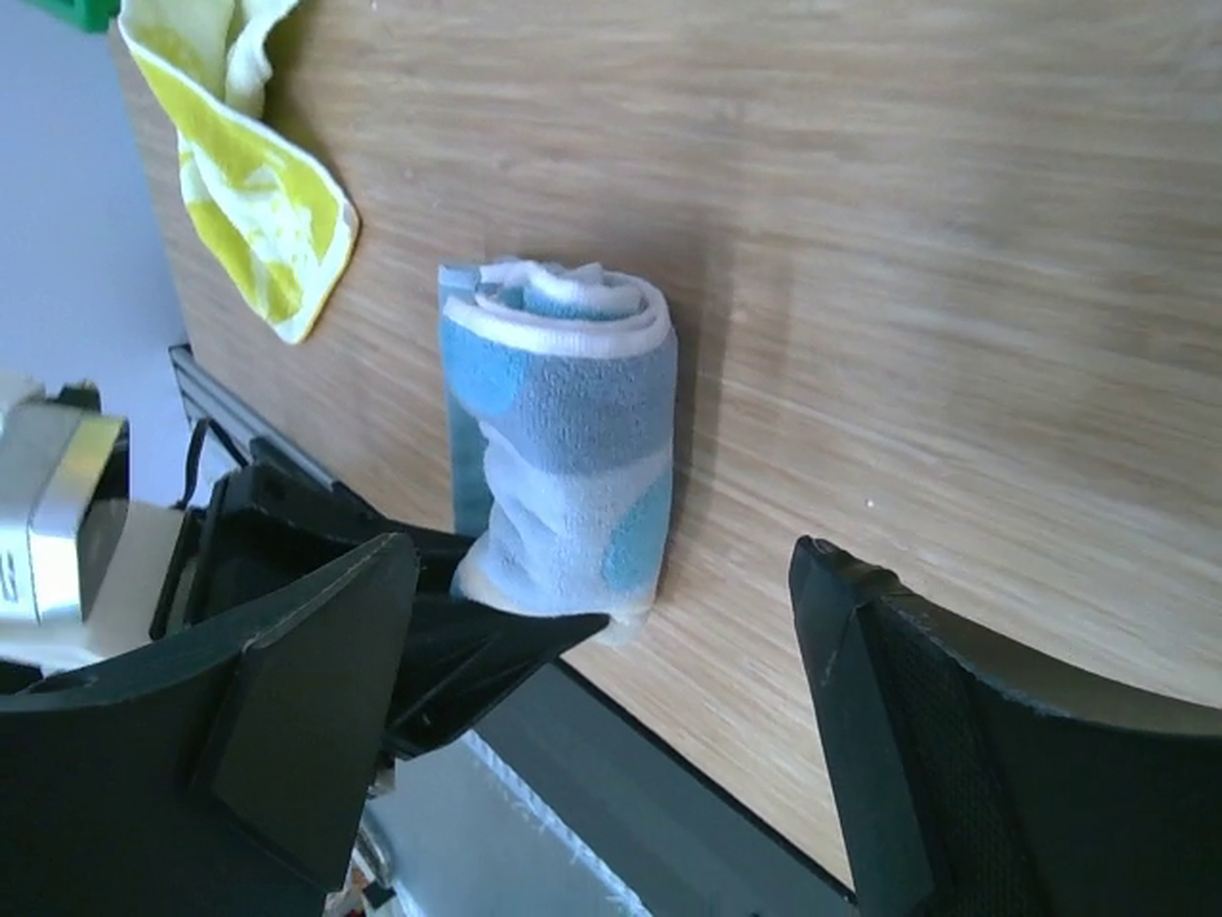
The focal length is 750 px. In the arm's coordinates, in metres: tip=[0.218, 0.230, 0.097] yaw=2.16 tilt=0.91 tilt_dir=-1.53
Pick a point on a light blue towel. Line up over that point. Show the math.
Light blue towel: pixel (558, 358)
Going straight down, the gripper lands at: (829, 436)
Gap right in the picture ≈ -0.045 m
Gap up in the picture ≈ 0.022 m
Picture right, in the arm's axes = (cos(yaw), sin(yaw)) = (cos(2.16), sin(2.16)) = (-0.556, 0.831)
Picture up, in the arm's axes = (-sin(yaw), cos(yaw)) = (-0.831, -0.556)
Move = gap right * picture right + gap up * picture up = -0.045 * (-0.556, 0.831) + 0.022 * (-0.831, -0.556) = (0.007, -0.050) m
Target = tip + move = (0.218, 0.230) + (0.007, -0.050) = (0.225, 0.180) m
Length of the move = sqrt(0.007^2 + (-0.050)^2) = 0.050 m
Lined up before moving (within 0.02 m)? 0.050 >= 0.02, so no
